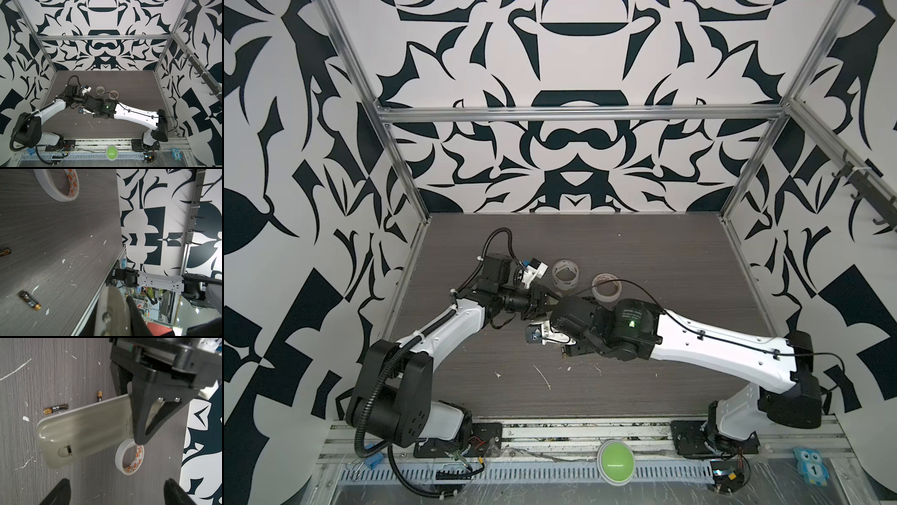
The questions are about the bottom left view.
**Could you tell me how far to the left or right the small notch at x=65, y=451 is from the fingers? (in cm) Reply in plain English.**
Should be 4.3cm left.

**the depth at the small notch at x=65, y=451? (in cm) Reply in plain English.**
Around 11.8cm.

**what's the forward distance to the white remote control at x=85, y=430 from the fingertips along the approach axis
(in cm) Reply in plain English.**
3.7cm ahead.

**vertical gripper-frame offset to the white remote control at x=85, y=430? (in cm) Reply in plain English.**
1.6cm up in the wrist view.

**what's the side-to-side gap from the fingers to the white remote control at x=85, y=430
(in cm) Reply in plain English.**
Probably 2.7cm left.

